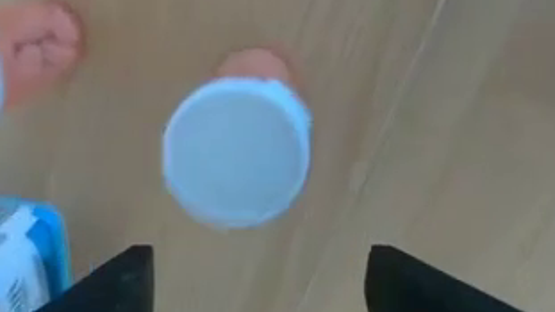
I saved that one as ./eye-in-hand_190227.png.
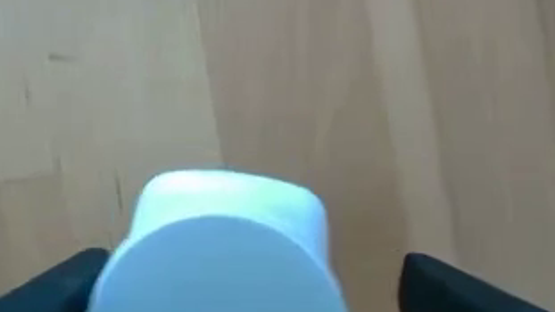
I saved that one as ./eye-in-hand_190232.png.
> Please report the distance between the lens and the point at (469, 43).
The distance from the camera to the point at (469, 43) is 167 millimeters.
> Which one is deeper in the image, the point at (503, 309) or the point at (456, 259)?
Of the point at (456, 259) and the point at (503, 309), the one farther from the camera is the point at (456, 259).
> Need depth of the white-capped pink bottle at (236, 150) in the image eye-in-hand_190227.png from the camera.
Along the camera's viewing axis, the white-capped pink bottle at (236, 150) in the image eye-in-hand_190227.png is 105 millimeters out.
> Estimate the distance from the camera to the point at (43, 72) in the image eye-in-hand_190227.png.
In camera coordinates, the point at (43, 72) in the image eye-in-hand_190227.png has a depth of 136 millimeters.
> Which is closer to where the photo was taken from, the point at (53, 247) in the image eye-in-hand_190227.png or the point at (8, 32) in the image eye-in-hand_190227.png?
Of the point at (53, 247) in the image eye-in-hand_190227.png and the point at (8, 32) in the image eye-in-hand_190227.png, nearest the camera position is the point at (8, 32) in the image eye-in-hand_190227.png.
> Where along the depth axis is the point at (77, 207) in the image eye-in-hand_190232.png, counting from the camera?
Looking through the camera, the point at (77, 207) in the image eye-in-hand_190232.png is about 162 millimeters away.
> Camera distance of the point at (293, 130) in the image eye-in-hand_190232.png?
Measured from the camera, the point at (293, 130) in the image eye-in-hand_190232.png is 165 millimeters away.
